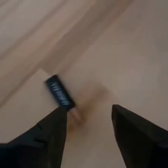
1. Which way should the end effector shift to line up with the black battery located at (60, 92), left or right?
left
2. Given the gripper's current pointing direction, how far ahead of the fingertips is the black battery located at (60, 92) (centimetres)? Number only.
2.1
